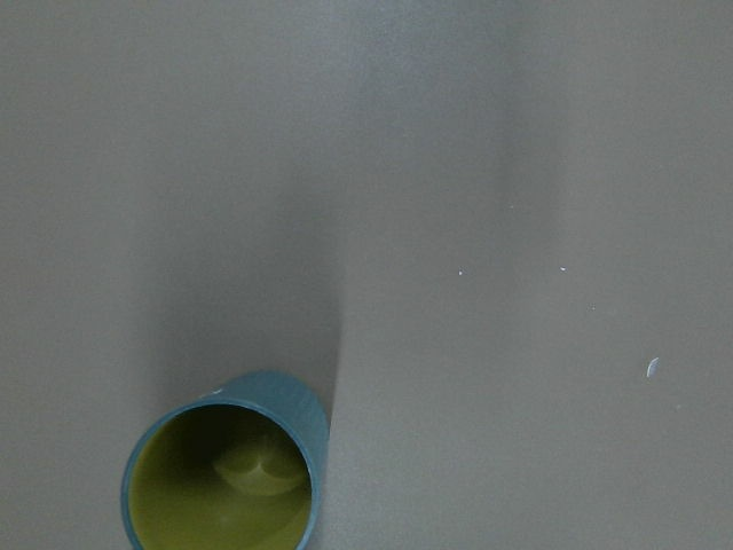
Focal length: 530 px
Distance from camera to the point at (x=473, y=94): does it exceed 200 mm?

yes

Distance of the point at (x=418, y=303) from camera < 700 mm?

yes

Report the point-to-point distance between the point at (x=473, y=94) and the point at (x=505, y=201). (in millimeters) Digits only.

68

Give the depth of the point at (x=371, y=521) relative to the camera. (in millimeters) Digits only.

318

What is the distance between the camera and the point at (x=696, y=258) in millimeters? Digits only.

322

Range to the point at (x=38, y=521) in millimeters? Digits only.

317

